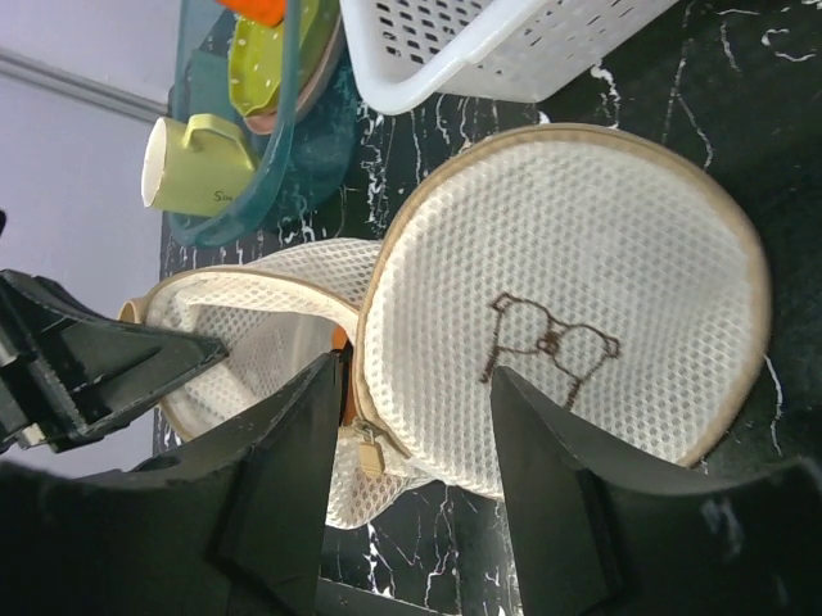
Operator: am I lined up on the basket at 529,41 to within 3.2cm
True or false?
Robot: False
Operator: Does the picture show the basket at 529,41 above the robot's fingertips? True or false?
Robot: True.
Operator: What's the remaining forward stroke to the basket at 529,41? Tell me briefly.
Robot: Estimated 15.0cm.
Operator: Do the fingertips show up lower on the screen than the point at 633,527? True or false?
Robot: False.
